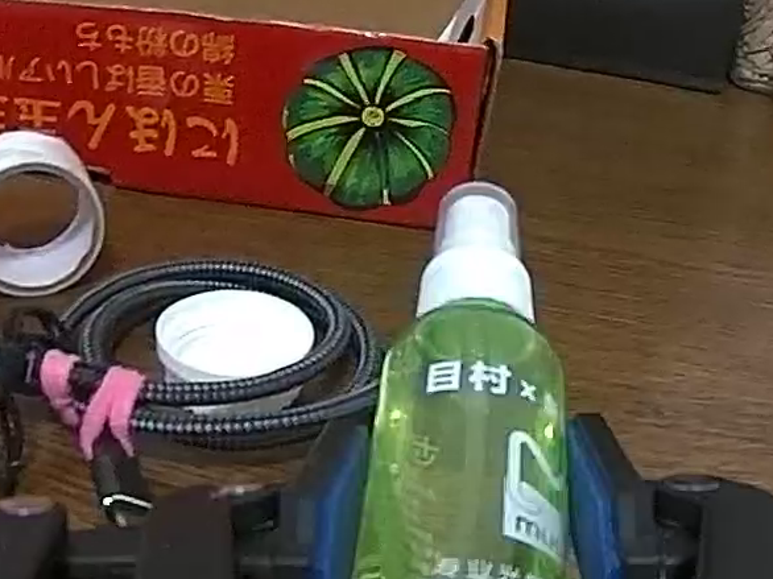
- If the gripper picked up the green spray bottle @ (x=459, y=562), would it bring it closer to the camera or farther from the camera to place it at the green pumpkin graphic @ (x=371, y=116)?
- farther
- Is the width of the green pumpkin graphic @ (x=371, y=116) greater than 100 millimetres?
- no
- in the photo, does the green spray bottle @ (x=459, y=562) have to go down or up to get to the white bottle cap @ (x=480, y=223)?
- up
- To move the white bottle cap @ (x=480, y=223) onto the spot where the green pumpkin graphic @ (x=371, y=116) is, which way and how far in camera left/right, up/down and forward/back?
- left: 35 millimetres / up: 33 millimetres / forward: 158 millimetres
